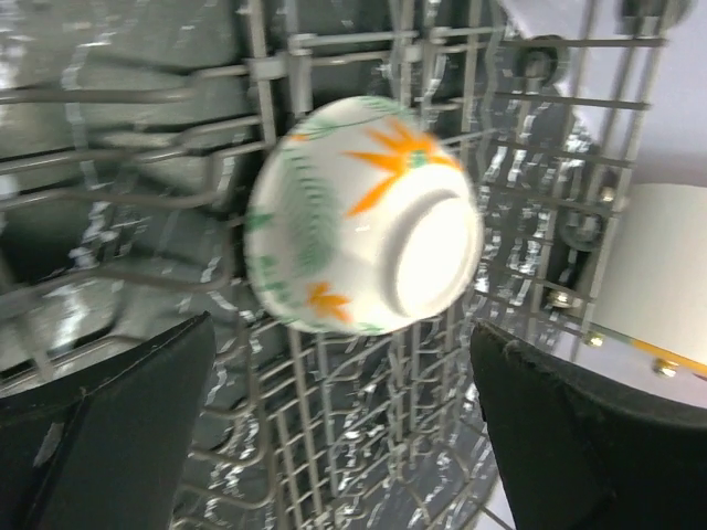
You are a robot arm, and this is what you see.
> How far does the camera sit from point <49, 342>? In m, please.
Looks like 0.148 m.
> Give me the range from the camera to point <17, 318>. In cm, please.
Looks like 14.0 cm.
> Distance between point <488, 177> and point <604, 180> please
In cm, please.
It's about 27.2 cm.
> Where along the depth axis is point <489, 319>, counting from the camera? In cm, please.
That's 42.0 cm.
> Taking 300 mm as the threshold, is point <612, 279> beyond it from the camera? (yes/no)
Yes.
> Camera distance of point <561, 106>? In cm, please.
36.4 cm.
